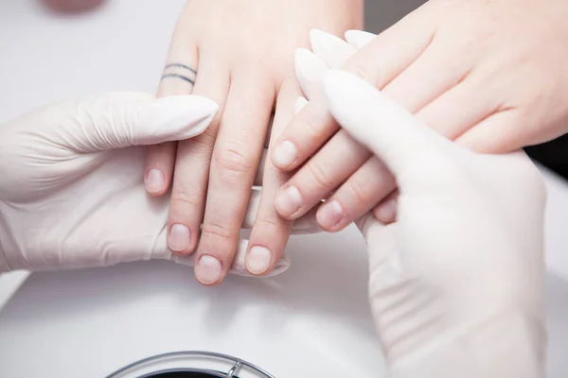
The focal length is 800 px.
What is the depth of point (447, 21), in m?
0.33
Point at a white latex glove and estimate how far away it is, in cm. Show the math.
Pixel: (449, 247)
Opposite edges: (349, 74), (500, 377)
Size in pixels = √((500 - 349)² + (377 - 74)²) = 339 px
Real size ≈ 12.0 cm
Distance = focal length × real size / size in pixels = 800 × 12.0 / 339 = 28.3 cm
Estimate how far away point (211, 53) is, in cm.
38.9
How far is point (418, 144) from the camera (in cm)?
28.8
